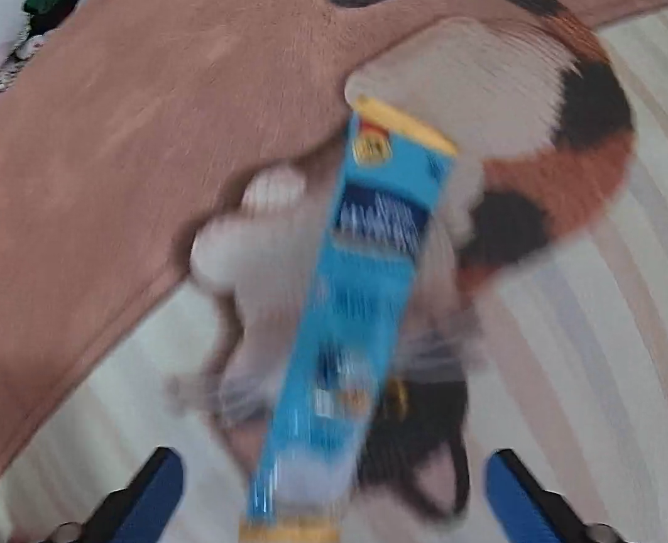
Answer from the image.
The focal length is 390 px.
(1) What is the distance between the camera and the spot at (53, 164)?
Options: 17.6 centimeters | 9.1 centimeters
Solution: 17.6 centimeters
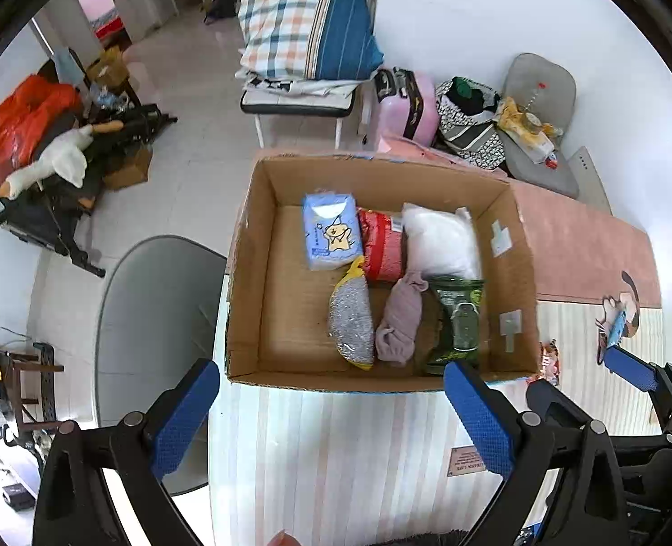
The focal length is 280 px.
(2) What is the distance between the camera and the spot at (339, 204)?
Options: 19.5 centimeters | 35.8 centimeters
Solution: 35.8 centimeters
